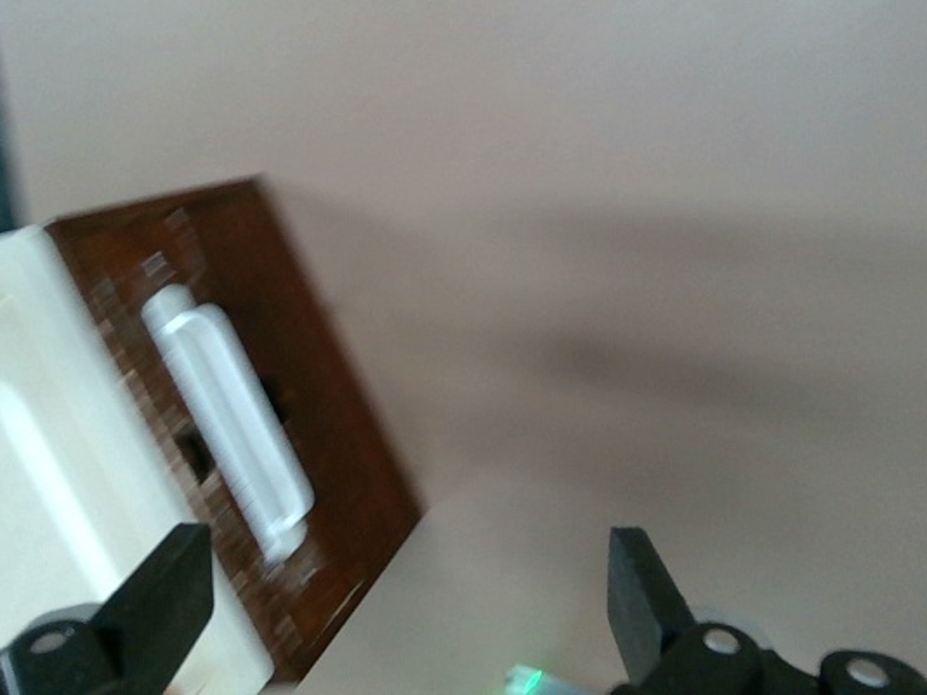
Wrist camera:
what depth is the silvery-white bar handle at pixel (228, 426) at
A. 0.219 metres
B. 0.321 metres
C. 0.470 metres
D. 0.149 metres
C. 0.470 metres
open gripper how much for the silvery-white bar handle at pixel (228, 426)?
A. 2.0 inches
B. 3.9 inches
A. 2.0 inches
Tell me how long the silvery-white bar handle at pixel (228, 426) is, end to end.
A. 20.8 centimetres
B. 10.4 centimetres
A. 20.8 centimetres
